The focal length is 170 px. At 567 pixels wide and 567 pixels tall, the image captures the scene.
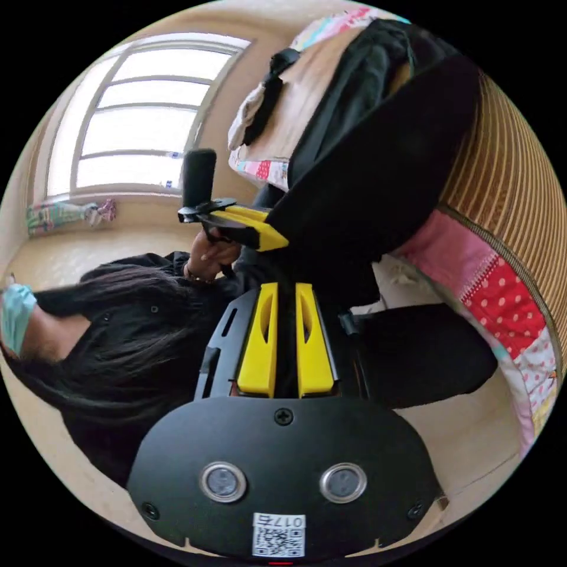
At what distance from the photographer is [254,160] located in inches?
21.01

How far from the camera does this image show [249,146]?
1.899 ft
